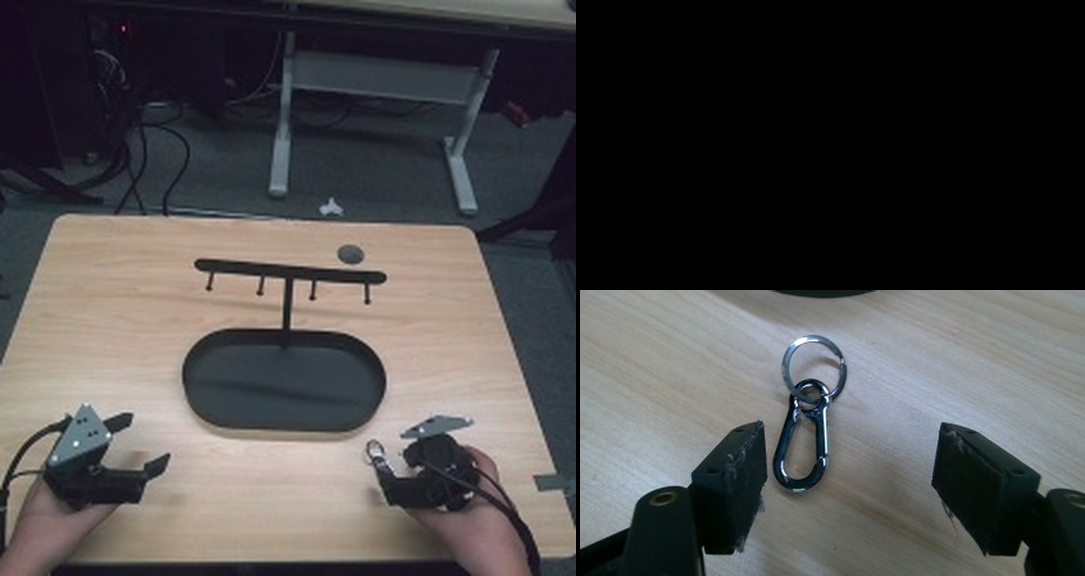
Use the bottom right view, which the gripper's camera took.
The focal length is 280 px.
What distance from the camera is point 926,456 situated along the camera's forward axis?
0.125 meters

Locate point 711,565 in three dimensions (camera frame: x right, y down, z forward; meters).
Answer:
(-0.050, 0.054, 0.112)

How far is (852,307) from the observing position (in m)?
0.137

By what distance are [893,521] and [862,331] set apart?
0.293 ft

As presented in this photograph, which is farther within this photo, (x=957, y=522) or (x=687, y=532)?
(x=957, y=522)

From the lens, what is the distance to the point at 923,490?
0.122 meters

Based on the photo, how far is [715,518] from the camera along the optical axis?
0.220 feet

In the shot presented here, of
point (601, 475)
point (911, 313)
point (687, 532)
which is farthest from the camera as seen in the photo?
point (911, 313)

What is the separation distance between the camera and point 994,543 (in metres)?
0.072

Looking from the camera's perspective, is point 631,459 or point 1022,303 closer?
point 631,459

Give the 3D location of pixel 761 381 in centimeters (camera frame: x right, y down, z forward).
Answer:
(-3.3, -2.4, 12.8)

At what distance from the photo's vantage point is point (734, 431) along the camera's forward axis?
9.1cm

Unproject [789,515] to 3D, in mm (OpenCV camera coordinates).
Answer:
(-18, 35, 118)

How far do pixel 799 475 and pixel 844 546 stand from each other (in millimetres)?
35

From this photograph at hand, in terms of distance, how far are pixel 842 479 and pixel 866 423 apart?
0.089 feet

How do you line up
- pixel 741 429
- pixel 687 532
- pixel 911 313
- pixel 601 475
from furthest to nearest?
pixel 911 313 > pixel 601 475 > pixel 741 429 > pixel 687 532

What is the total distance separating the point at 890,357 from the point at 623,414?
125mm

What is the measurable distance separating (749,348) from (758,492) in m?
0.074

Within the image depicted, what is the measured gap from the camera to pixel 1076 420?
131 mm

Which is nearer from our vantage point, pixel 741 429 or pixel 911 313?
pixel 741 429

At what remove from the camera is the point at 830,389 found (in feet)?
0.423

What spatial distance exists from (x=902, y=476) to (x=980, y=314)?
0.091 meters

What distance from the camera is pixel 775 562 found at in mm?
114
